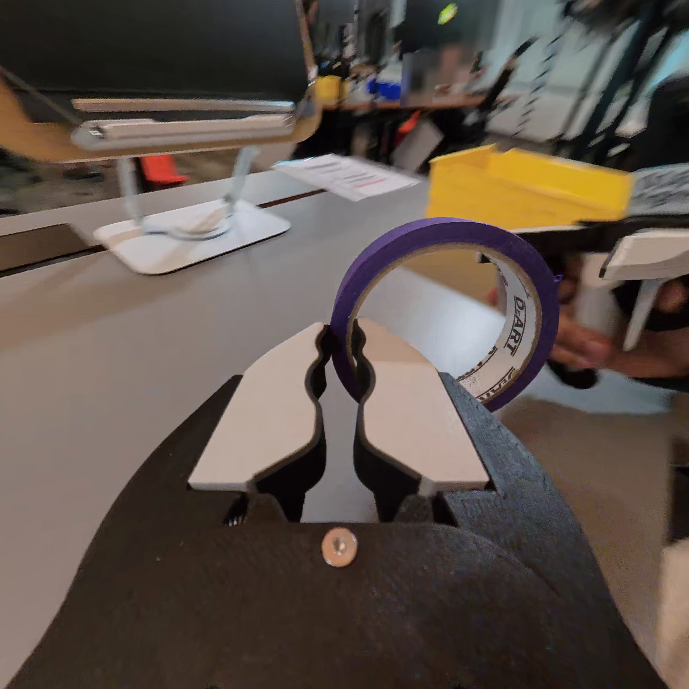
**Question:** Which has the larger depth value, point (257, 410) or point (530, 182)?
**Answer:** That would be point (530, 182).

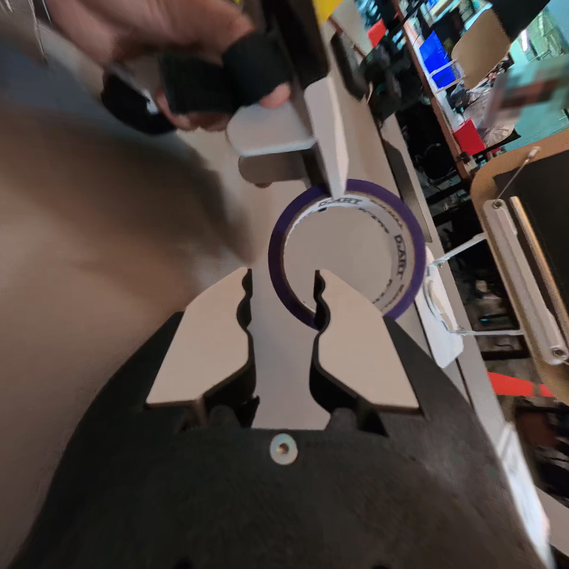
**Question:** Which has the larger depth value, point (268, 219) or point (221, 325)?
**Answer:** That would be point (268, 219).

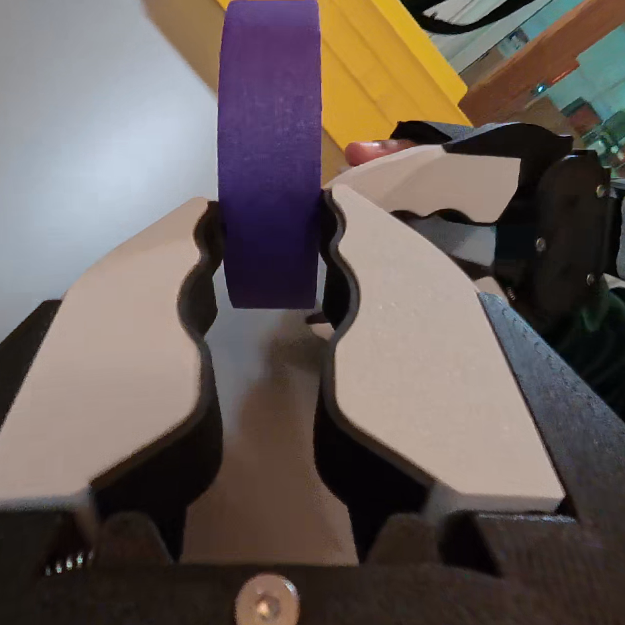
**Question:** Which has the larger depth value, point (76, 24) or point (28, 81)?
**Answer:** That would be point (76, 24).

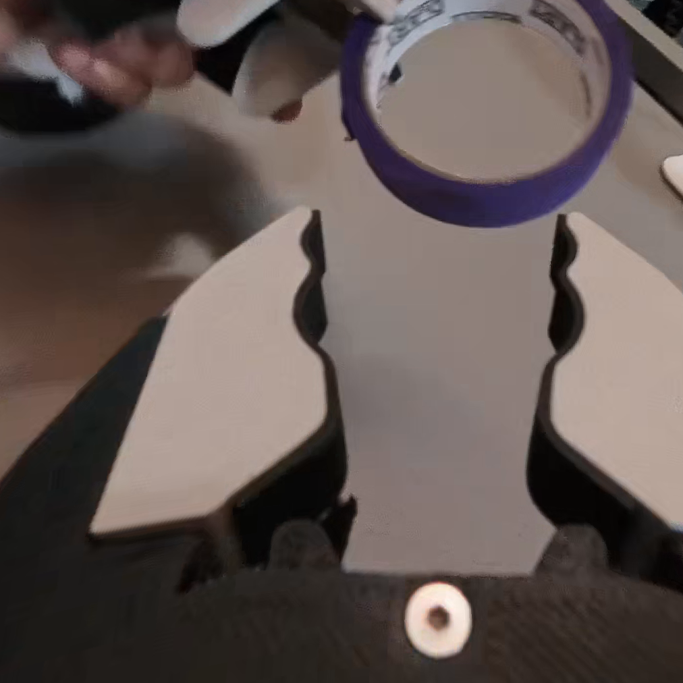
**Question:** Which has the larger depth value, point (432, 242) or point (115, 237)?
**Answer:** That would be point (432, 242).

